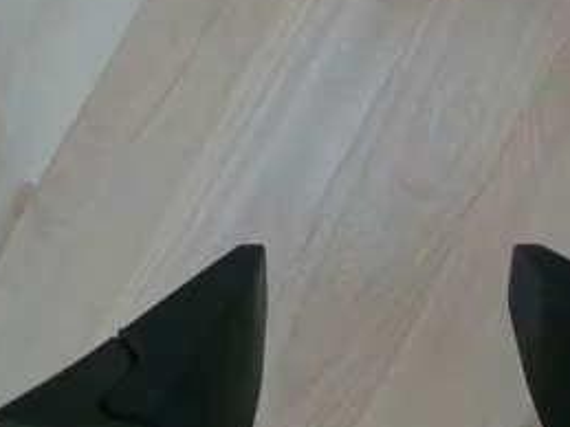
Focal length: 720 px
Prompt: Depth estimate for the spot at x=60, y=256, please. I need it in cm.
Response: 26.2

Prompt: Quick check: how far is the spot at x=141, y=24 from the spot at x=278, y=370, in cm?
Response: 13.3

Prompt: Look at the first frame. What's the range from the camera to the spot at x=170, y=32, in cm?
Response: 25.8

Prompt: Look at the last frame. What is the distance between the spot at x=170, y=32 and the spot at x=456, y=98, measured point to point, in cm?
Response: 10.5

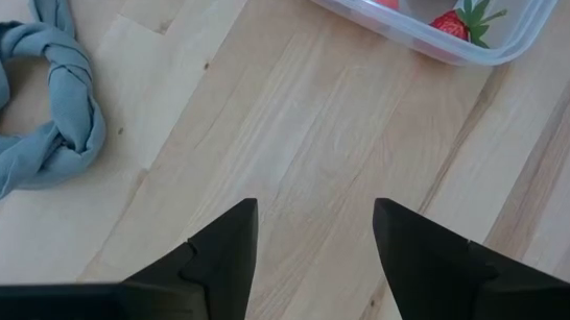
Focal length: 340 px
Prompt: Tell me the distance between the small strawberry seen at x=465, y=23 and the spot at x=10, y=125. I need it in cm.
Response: 35.0

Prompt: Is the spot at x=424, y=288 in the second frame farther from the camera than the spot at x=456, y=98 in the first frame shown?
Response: No.

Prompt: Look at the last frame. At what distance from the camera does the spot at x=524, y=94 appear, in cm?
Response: 23.1

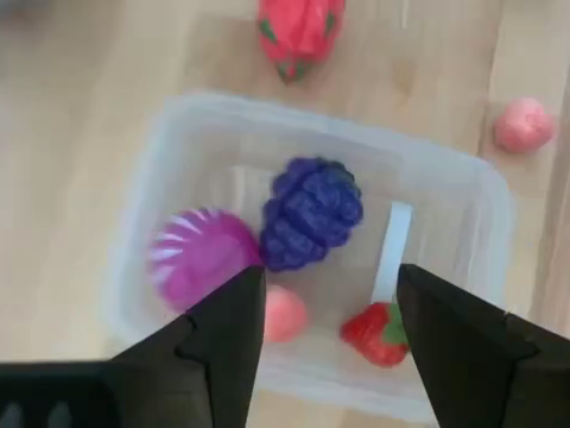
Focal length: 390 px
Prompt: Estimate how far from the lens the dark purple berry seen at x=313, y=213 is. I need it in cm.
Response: 18.0

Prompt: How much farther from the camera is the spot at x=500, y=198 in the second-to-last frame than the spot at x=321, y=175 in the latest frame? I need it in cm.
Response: 4.3

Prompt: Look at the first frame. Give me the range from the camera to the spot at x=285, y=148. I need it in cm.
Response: 24.9

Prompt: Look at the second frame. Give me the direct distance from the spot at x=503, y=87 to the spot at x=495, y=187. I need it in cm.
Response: 7.1

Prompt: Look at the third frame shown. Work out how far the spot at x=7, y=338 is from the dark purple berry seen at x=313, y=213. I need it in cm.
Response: 18.9

